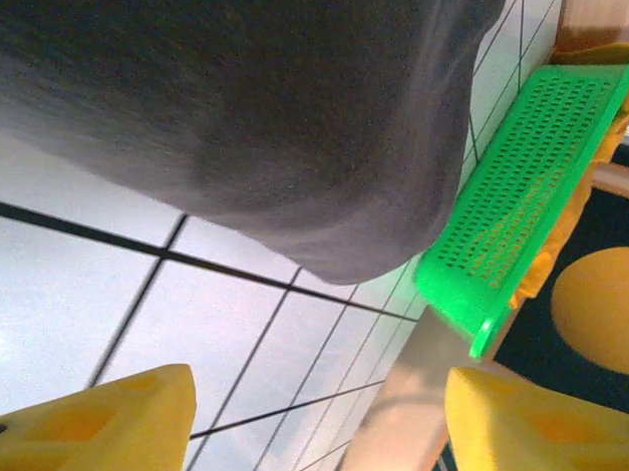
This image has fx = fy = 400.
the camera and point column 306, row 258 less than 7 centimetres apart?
no

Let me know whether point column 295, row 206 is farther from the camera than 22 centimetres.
no

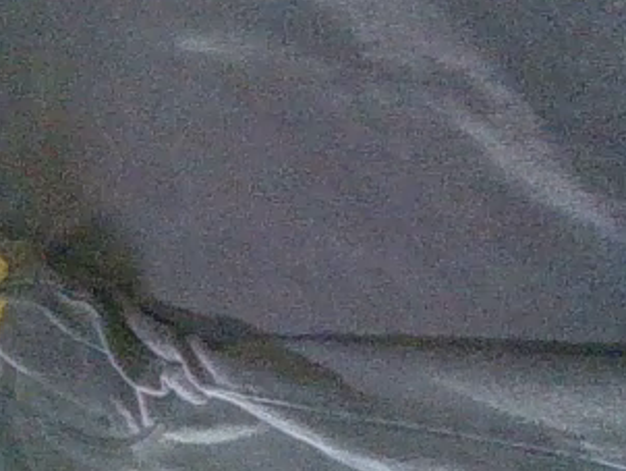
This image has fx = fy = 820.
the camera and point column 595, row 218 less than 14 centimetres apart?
no

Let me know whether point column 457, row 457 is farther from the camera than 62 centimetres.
no

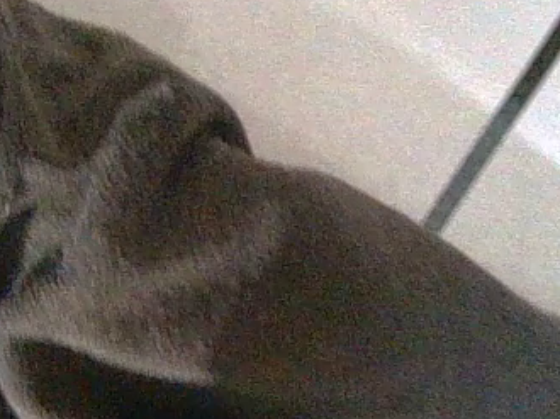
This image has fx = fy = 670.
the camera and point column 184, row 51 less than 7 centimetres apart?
no

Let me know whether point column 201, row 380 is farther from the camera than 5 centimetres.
yes

